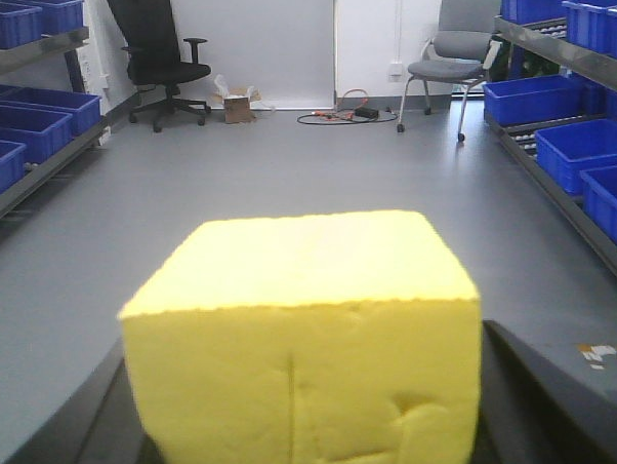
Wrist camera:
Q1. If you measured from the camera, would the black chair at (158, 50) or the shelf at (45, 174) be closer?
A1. shelf

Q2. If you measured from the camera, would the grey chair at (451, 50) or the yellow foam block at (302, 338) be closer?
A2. yellow foam block

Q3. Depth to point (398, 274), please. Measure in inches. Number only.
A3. 3

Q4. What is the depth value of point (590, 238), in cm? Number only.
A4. 177

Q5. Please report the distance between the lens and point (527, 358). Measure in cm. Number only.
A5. 10

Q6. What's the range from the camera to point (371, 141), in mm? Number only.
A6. 3344

